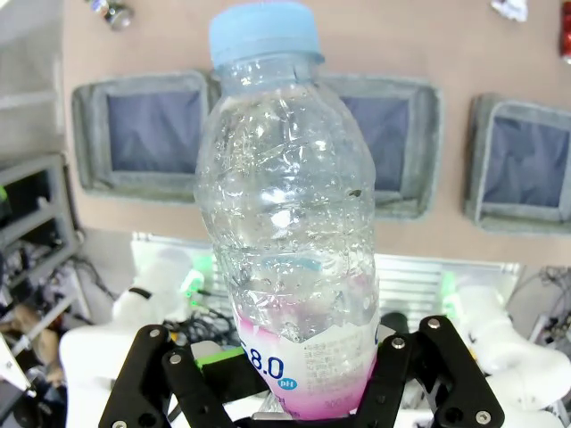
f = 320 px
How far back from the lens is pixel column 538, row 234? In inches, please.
The distance between the lens and pixel column 538, row 234 is 18.2 inches.
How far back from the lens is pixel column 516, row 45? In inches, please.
The distance between the lens and pixel column 516, row 45 is 16.0 inches.
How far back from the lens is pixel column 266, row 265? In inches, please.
The distance between the lens and pixel column 266, row 265 is 3.4 inches.
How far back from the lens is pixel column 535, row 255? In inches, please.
The distance between the lens and pixel column 535, row 255 is 21.7 inches.
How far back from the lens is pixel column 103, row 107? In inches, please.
The distance between the lens and pixel column 103, row 107 is 21.9 inches.
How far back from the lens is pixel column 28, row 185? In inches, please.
The distance between the lens and pixel column 28, row 185 is 60.7 inches.
